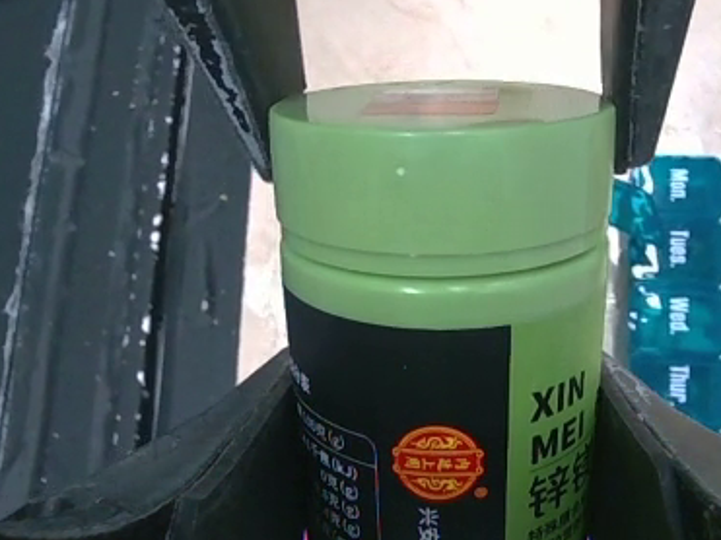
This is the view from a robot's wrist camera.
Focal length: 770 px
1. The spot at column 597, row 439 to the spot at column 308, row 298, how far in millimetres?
approximately 56mm
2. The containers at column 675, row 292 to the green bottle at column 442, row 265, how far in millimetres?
approximately 233mm
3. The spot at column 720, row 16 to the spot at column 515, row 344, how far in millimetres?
approximately 327mm
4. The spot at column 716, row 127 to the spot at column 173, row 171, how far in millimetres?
approximately 258mm
